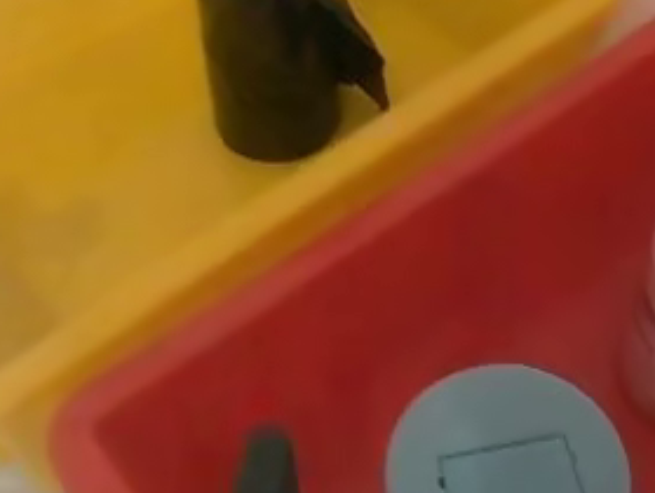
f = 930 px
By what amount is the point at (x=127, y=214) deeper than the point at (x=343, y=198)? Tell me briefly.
Just about 7.9cm.
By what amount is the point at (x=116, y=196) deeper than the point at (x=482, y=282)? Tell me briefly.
Just about 5.0cm.
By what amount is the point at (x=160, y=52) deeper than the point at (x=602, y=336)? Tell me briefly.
Just about 9.0cm.
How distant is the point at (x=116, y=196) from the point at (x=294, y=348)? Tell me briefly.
Looks like 12.2cm.
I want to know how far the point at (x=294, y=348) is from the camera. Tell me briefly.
Depth: 24.2cm.
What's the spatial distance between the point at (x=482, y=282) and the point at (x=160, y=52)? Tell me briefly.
Roughly 17.0cm in a straight line.
